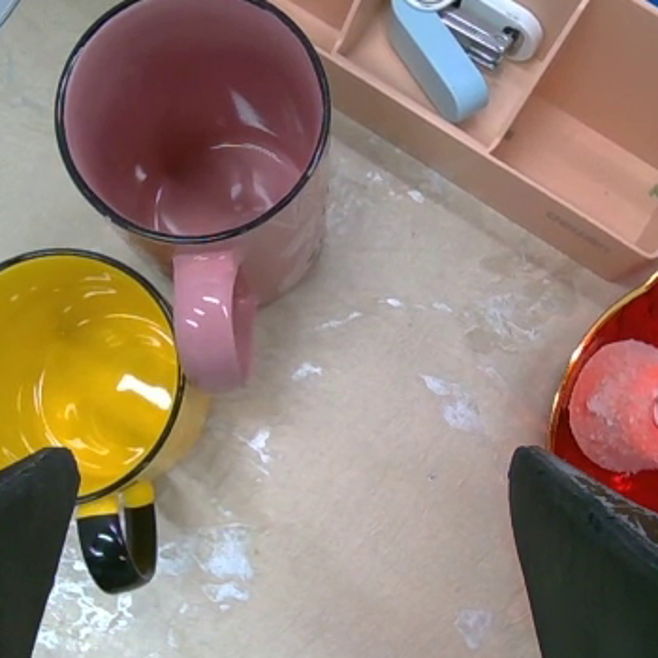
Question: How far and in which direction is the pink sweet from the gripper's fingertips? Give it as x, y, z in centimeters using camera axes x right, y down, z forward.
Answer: [12.9, -0.7, 14.8]

